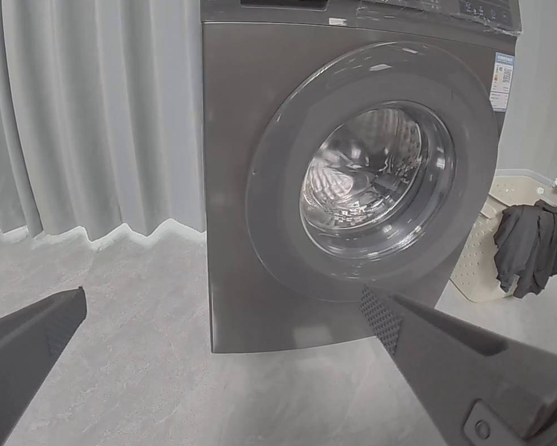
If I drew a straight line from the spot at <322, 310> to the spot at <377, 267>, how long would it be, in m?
0.168 m
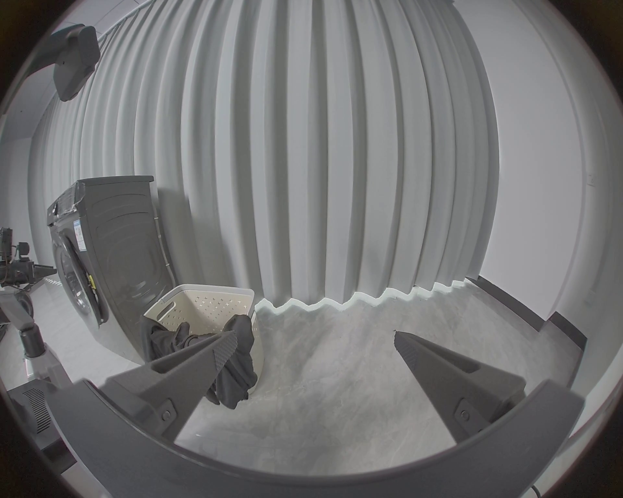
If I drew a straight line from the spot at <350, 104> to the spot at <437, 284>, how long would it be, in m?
1.345 m
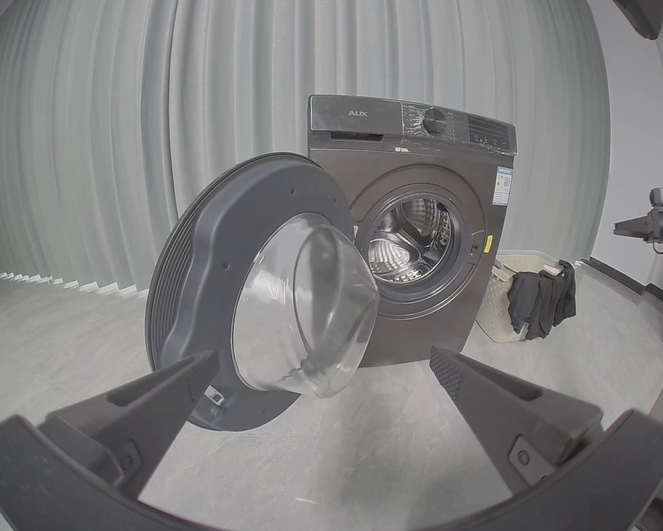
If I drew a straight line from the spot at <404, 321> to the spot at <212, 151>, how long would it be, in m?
1.043 m
